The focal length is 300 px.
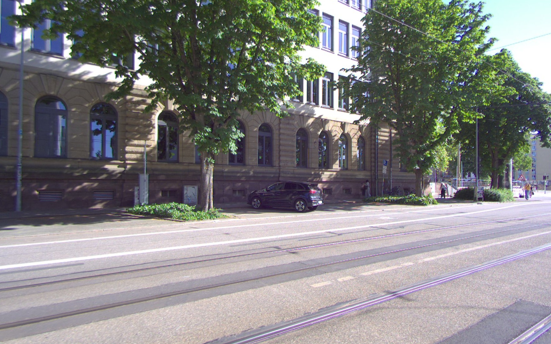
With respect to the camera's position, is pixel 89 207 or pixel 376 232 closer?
pixel 376 232

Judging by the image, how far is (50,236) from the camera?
8383 mm

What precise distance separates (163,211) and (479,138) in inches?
1132

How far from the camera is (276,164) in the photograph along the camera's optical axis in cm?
2183

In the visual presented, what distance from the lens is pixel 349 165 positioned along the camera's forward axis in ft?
85.8

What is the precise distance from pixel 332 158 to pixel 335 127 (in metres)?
2.47

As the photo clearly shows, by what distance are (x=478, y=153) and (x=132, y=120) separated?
98.4 feet

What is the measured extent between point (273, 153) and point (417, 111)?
10.0 metres

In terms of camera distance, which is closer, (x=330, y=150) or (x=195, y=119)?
(x=195, y=119)

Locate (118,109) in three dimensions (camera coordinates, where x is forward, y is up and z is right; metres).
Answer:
(16.30, 3.22, -8.40)

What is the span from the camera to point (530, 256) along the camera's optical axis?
6.31 meters

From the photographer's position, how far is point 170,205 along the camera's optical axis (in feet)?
42.9

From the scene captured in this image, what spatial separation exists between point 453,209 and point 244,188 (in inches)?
488

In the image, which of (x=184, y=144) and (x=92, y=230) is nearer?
(x=92, y=230)

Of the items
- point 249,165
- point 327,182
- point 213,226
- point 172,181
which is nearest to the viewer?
point 213,226

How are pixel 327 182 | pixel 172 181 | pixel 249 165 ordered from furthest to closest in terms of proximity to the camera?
pixel 327 182 → pixel 249 165 → pixel 172 181

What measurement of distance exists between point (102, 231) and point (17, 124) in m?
8.33

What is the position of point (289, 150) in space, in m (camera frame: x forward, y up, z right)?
(22.39, 1.50, 1.06)

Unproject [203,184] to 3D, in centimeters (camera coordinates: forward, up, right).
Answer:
(1291, -52, -304)

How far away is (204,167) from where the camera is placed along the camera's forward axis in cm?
1294

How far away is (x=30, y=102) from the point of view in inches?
565

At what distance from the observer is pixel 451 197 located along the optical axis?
27346 millimetres

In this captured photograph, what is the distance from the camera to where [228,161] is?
20150mm
